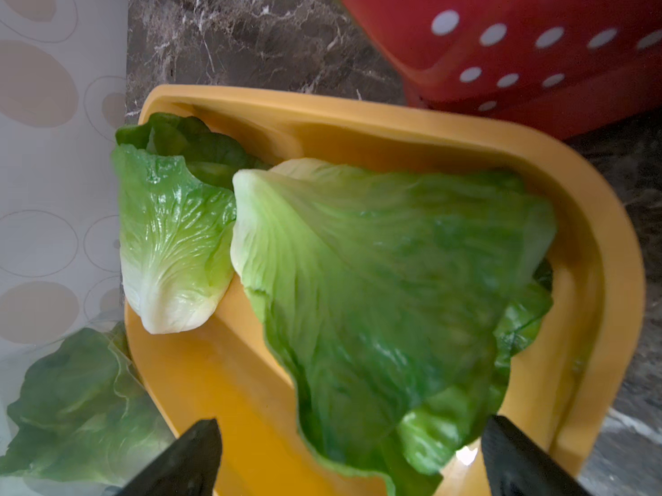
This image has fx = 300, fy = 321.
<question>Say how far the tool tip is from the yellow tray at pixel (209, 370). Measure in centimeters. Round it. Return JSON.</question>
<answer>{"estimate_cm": 26}</answer>
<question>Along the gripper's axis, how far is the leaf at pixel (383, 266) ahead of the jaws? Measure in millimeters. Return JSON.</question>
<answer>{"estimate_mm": 17}</answer>
